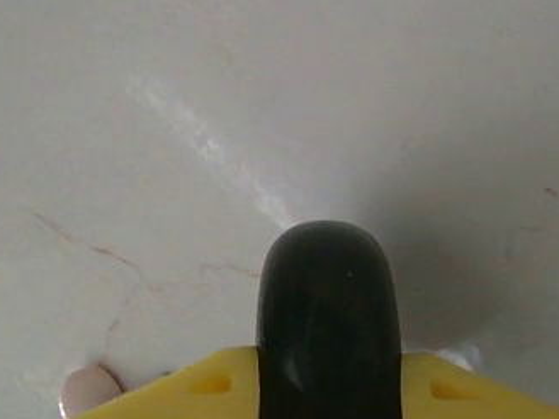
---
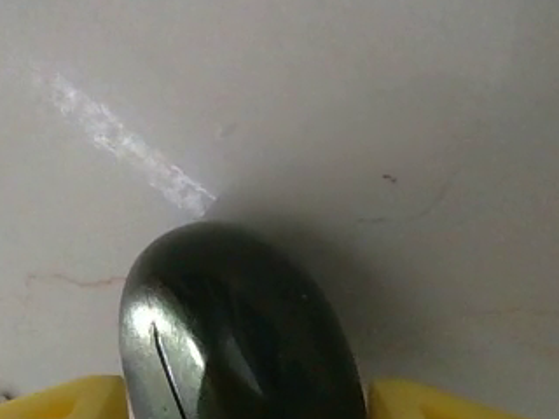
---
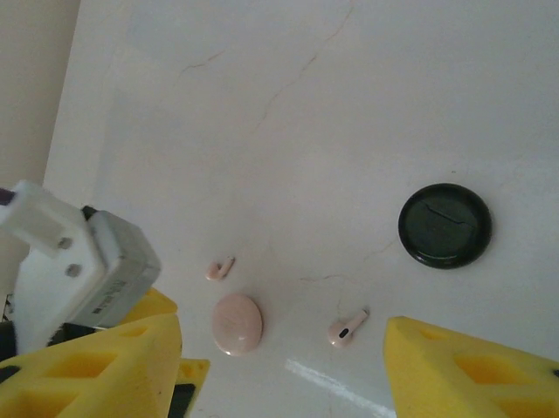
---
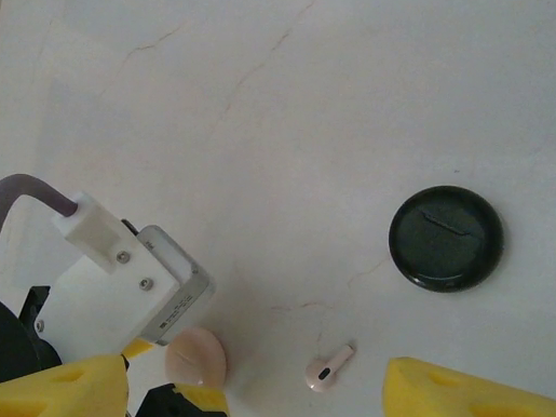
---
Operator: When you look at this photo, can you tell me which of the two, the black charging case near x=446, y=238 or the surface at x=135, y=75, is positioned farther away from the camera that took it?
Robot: The surface at x=135, y=75
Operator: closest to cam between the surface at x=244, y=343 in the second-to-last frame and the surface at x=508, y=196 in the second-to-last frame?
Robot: The surface at x=508, y=196 in the second-to-last frame
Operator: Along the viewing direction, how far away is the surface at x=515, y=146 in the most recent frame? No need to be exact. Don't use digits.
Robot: Twenty centimetres
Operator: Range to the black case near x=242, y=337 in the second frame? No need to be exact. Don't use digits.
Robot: Nine centimetres
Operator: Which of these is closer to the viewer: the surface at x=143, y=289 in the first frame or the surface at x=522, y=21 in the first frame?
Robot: The surface at x=522, y=21 in the first frame
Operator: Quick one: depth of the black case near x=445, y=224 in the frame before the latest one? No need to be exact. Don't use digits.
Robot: Nineteen centimetres
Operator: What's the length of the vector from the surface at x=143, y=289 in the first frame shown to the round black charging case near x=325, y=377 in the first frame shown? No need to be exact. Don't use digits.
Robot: Nine centimetres
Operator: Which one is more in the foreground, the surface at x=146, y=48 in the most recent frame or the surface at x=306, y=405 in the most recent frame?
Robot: The surface at x=306, y=405 in the most recent frame
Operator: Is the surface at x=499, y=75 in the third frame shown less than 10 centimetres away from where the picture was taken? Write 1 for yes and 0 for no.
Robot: 0
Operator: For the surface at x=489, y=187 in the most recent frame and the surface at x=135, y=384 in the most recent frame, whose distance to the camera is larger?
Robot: The surface at x=135, y=384 in the most recent frame
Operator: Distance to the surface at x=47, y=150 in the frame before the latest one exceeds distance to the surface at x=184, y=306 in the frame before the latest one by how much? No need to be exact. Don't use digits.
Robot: Thirty-seven centimetres
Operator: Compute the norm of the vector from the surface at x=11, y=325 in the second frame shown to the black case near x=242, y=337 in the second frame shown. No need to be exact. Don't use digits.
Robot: Eight centimetres
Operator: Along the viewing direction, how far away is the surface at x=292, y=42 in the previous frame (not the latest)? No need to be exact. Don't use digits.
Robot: Thirty centimetres
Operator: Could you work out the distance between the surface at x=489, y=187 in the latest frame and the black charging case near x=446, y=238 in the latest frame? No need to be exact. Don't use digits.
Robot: Three centimetres
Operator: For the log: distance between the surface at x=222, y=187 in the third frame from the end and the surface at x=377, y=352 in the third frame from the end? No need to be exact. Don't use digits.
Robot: Four centimetres
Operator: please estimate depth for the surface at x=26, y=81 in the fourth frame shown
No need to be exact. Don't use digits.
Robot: Fifty-five centimetres
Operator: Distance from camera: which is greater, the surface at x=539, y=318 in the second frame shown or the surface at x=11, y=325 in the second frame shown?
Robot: The surface at x=11, y=325 in the second frame shown
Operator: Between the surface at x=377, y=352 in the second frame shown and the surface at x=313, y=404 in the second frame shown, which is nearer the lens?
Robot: The surface at x=313, y=404 in the second frame shown
